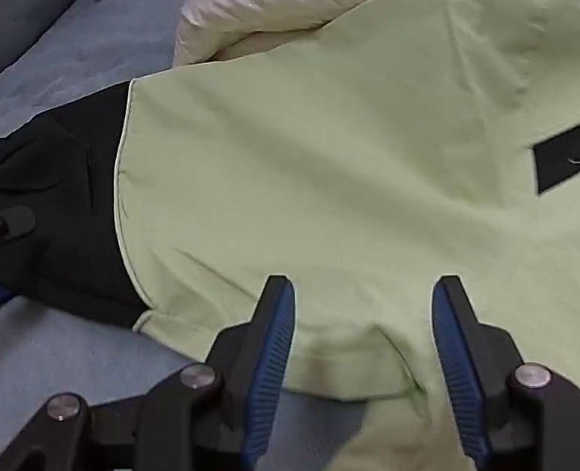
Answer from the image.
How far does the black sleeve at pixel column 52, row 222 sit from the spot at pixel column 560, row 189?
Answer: Roughly 0.298 m.
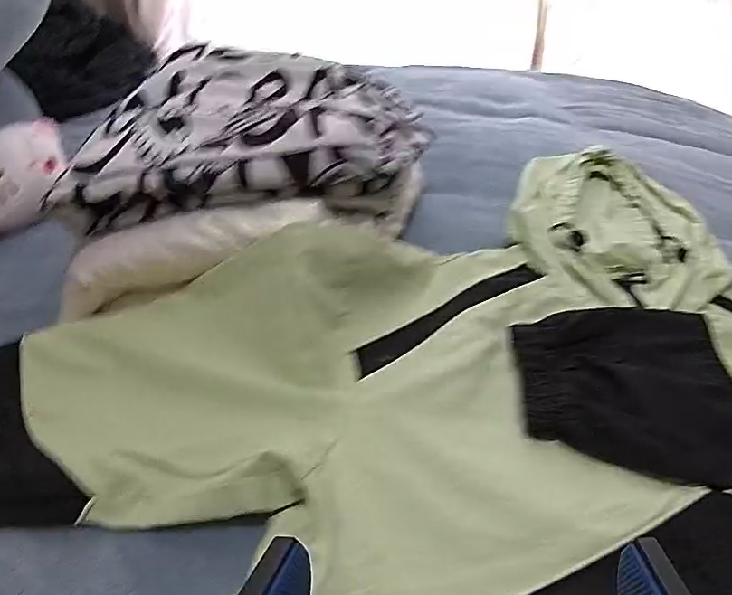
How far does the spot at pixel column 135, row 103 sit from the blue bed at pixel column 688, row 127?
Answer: Roughly 0.941 m.
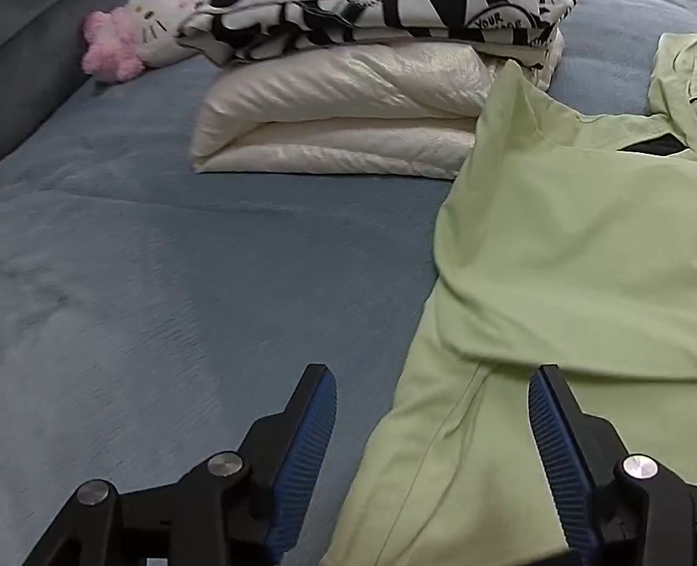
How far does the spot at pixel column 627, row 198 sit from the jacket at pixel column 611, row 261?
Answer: Roughly 0.065 m.
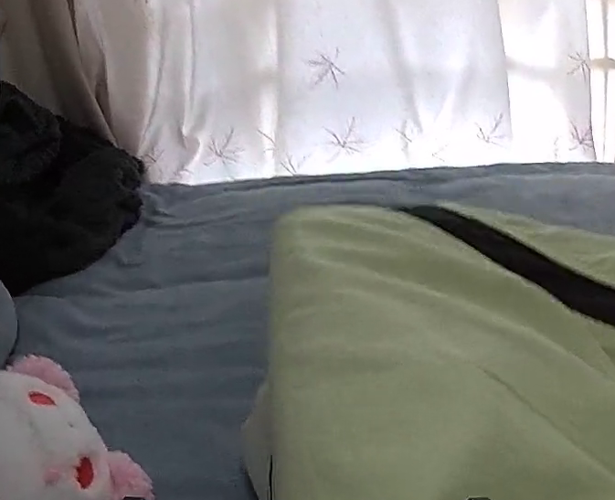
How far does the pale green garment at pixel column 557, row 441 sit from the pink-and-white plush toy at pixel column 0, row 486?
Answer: Roughly 0.323 m.
